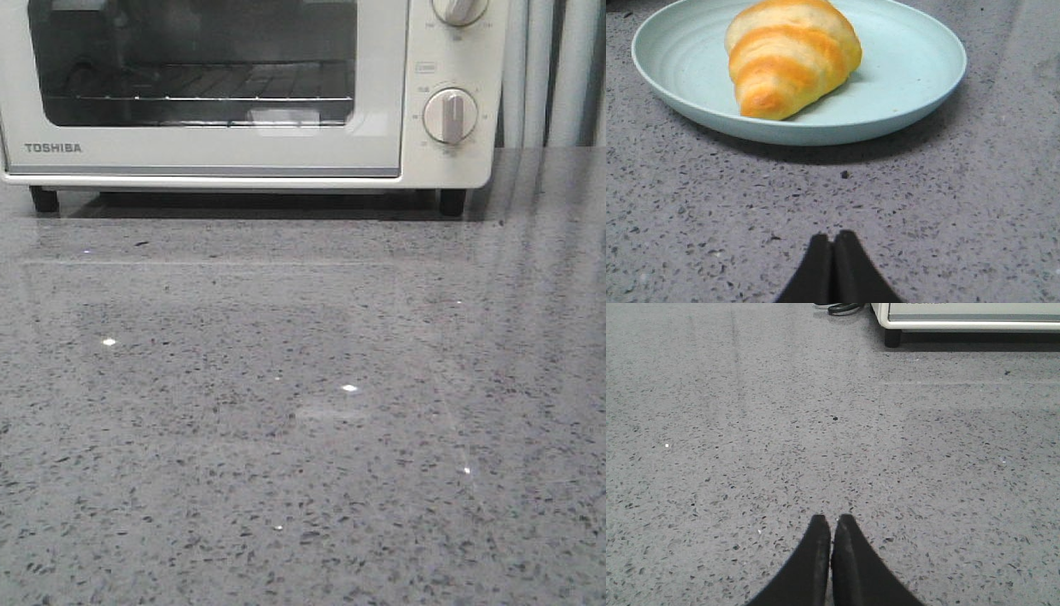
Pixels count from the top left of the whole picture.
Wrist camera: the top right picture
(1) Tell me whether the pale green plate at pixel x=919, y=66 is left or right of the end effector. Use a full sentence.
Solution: From the hand's current position, the pale green plate at pixel x=919, y=66 is to the right.
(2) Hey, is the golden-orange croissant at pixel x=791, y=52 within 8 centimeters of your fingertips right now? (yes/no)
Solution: no
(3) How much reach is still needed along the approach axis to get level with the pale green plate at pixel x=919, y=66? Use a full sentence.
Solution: Along where the gripper points, the separation between its tips and the pale green plate at pixel x=919, y=66 is 7.7 inches.
